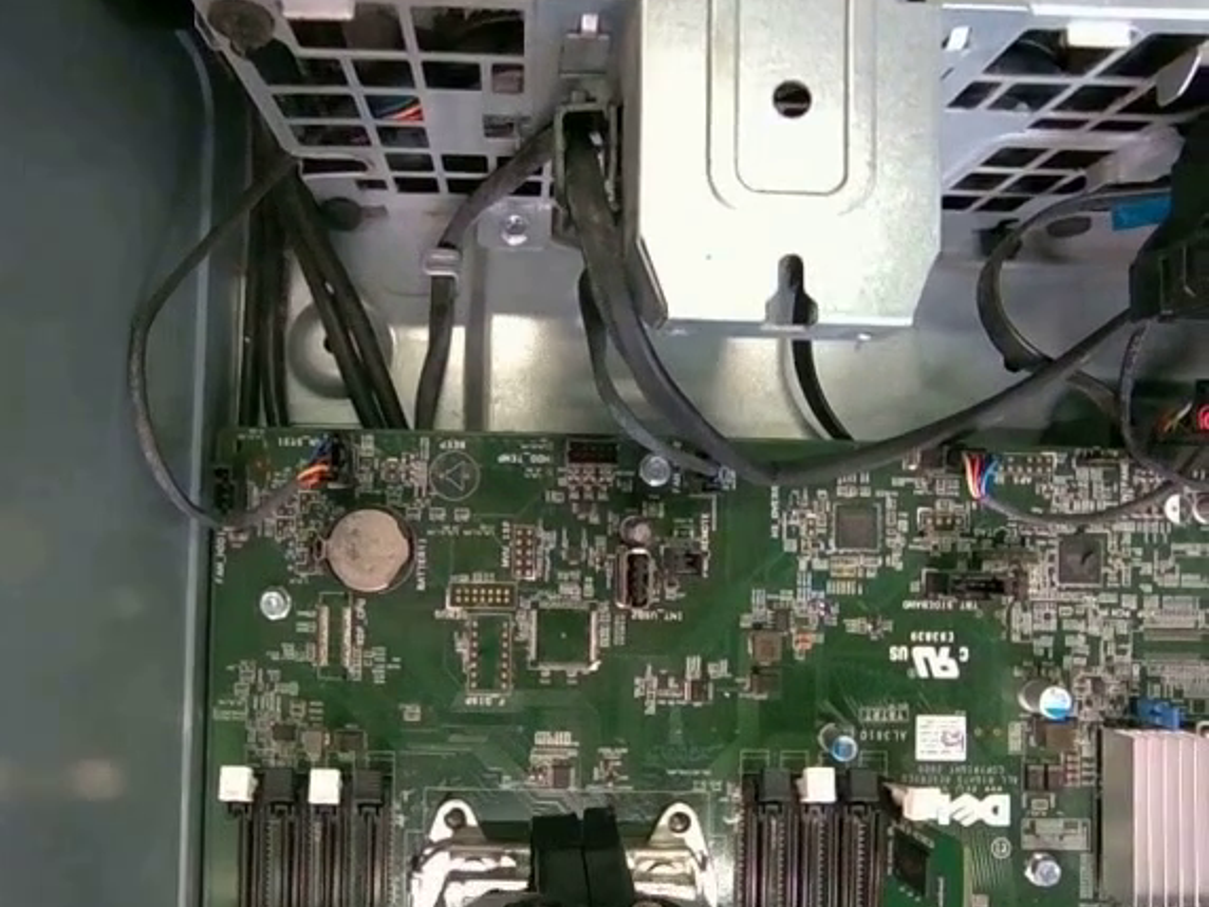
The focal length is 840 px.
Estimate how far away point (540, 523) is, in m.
0.211
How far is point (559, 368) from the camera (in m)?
0.227
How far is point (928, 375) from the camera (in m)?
0.227
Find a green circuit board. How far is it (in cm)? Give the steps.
Pixel: (512, 628)
Edges: (207, 704), (1109, 727)
Apparent size = √((1109 − 207)² + (727 − 704)²) = 902 px
Actual size ≈ 22.8 cm
Distance from the camera = focal length × actual size ÷ apparent size = 840 × 22.8 ÷ 902 = 21.2 cm
